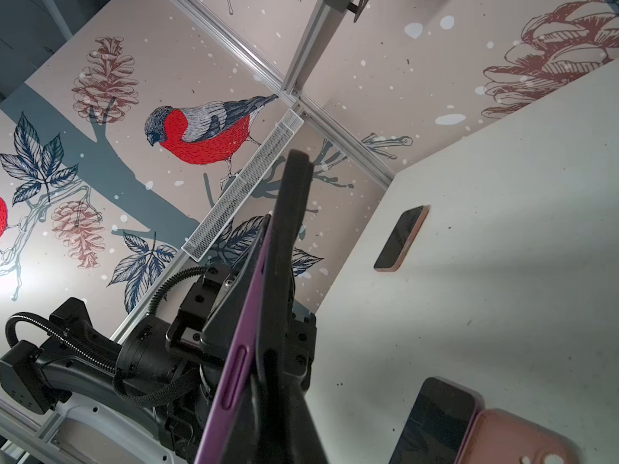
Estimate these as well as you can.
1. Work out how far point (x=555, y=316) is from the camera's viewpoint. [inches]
12 inches.
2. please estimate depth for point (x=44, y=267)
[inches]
24 inches.
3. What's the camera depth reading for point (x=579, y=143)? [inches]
17 inches.
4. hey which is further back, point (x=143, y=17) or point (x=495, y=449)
Point (x=143, y=17).
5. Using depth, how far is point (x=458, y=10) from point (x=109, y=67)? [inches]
33 inches.
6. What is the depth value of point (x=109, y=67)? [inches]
29 inches.
